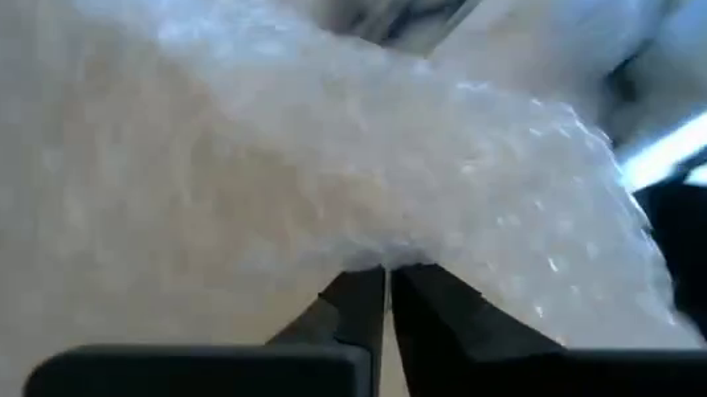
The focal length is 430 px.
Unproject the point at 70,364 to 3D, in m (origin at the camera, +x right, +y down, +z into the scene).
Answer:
(-0.024, 0.014, 0.036)

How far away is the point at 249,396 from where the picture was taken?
36 millimetres

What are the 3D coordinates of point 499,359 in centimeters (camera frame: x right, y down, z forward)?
(1.9, 2.1, 5.7)

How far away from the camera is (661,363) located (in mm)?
35

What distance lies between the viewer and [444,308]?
0.239 ft

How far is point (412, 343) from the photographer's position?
8.0cm

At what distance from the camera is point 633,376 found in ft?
0.116

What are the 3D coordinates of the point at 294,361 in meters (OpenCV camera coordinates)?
(-0.005, 0.014, 0.036)

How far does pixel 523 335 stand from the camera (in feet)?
0.213

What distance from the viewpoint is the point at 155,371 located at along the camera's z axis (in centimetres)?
3.6

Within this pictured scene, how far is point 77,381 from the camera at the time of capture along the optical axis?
0.036 m

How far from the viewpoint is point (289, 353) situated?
0.037m
